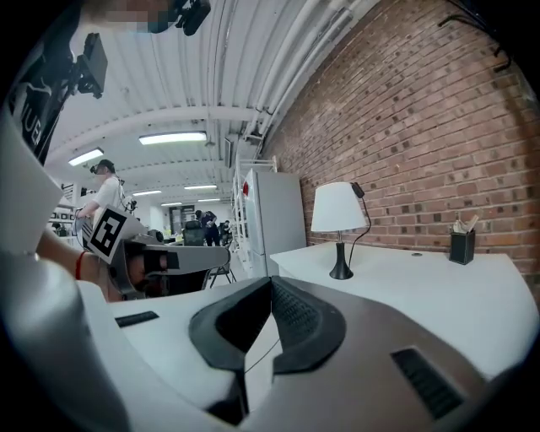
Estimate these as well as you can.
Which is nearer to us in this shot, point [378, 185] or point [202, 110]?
Point [378, 185].
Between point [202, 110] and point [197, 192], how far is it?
3.30 m.
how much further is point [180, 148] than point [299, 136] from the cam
1.10 m.
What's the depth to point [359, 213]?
0.40 m.
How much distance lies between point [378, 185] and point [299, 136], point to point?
1.12 m.
